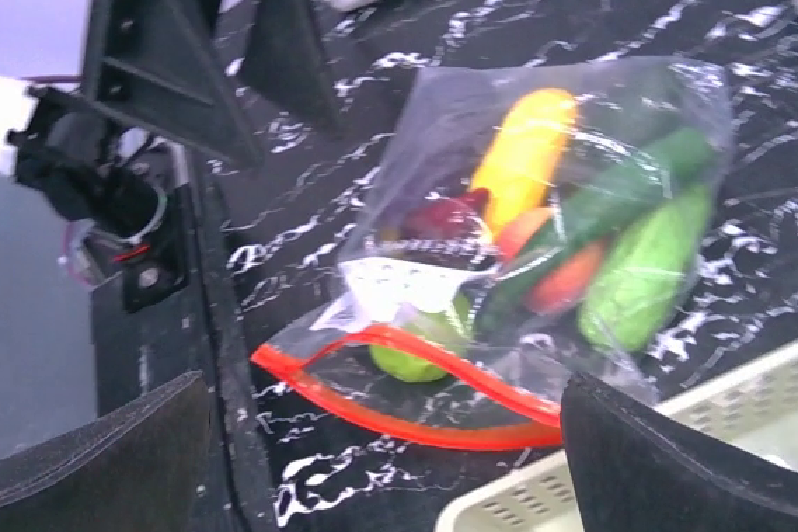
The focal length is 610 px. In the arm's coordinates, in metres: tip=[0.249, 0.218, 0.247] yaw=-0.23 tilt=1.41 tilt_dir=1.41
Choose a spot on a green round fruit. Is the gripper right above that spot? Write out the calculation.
Green round fruit: at (442, 329)
Going straight down, the gripper lands at: (545, 524)
Error right in the image ≈ -0.027 m
Error up in the image ≈ 0.085 m
Image right, in the arm's axes = (cos(yaw), sin(yaw)) = (cos(-0.23), sin(-0.23)) = (0.974, -0.228)
Image up, in the arm's axes = (-sin(yaw), cos(yaw)) = (0.228, 0.974)
Move = error right × image right + error up × image up = -0.027 × (0.974, -0.228) + 0.085 × (0.228, 0.974) = (-0.007, 0.089) m
New position = tip + move = (0.249, 0.218) + (-0.007, 0.089) = (0.242, 0.307) m
Length of the move = √((-0.007)² + 0.089²) = 0.089 m
Lined up (within 0.02 m)? 0.089 ≥ 0.02, so no
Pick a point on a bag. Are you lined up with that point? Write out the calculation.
Bag: at (516, 254)
Going straight down, the gripper lands at: (545, 524)
Error right in the image ≈ 0.013 m, ignoring height (the point only appears left of the landing spot because of the viewpoint)
Error up in the image ≈ 0.130 m
Image right, in the arm's axes = (cos(yaw), sin(yaw)) = (cos(-0.23), sin(-0.23)) = (0.974, -0.228)
Image up, in the arm's axes = (-sin(yaw), cos(yaw)) = (0.228, 0.974)
Move = error right × image right + error up × image up = 0.013 × (0.974, -0.228) + 0.130 × (0.228, 0.974) = (0.042, 0.124) m
New position = tip + move = (0.249, 0.218) + (0.042, 0.124) = (0.291, 0.342) m
Length of the move = √(0.042² + 0.124²) = 0.131 m
Lined up (within 0.02 m)? 0.131 ≥ 0.02, so no
